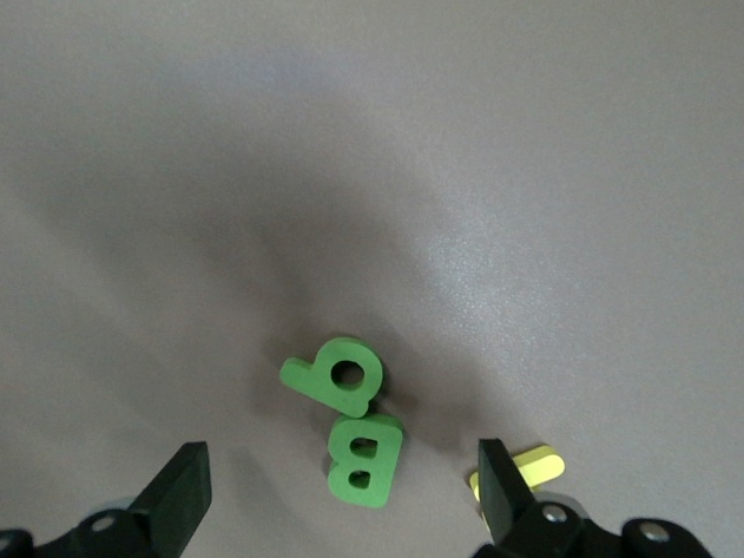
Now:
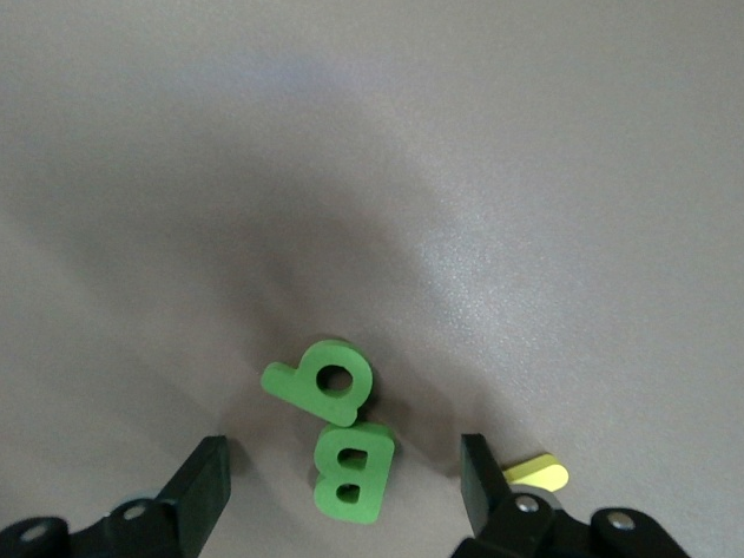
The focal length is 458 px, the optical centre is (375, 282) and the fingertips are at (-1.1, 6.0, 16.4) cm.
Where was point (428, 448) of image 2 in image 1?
[434, 438]
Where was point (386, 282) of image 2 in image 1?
[395, 284]
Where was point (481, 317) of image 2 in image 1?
[484, 317]
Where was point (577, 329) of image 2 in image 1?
[574, 329]
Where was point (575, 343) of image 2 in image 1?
[572, 342]
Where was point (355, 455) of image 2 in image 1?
[366, 444]
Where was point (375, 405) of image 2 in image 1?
[385, 397]
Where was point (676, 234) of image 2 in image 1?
[668, 240]
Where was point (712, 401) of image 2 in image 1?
[701, 397]
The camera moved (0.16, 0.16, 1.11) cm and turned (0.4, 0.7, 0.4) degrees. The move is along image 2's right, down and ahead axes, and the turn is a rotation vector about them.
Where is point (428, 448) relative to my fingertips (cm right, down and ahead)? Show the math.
In image 1: (434, 438)
Lens distortion: small
Without the rotation = (434, 438) rotated by (-0.4, -0.7, -0.4) degrees = (430, 441)
Parallax in y = 441 − 448 = -7 px, too small to triangulate
Depth by eye ≈ 15.2 cm
Right of the camera = (x − centre x) × depth / focal length = (428 − 375) × 15.2 / 458 = 1.8 cm
Down from the camera = (y − centre y) × depth / focal length = (448 − 282) × 15.2 / 458 = 5.5 cm
Offset = (right, down, depth) − fingertips = (1.8, 5.5, 15.2) − (-1.1, 6.0, 16.4) = (2.9, -0.5, -1.2) cm
Is that point where the fingertips would close? maybe
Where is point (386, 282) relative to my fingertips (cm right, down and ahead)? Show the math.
In image 1: (395, 284)
Lens distortion: small
Without the rotation = (395, 284) rotated by (-0.4, -0.7, -0.4) degrees = (389, 287)
Parallax in y = 287 − 282 = 5 px, too small to triangulate
Depth by eye ≈ 14.5 cm
Right of the camera = (x − centre x) × depth / focal length = (386 − 375) × 14.5 / 458 = 0.3 cm
Down from the camera = (y − centre y) × depth / focal length = (282 − 282) × 14.5 / 458 = 0.0 cm
Offset = (right, down, depth) − fingertips = (0.3, 0.0, 14.5) − (-1.1, 6.0, 16.4) = (1.4, -6.0, -1.9) cm
Is that point where the fingertips would close? no
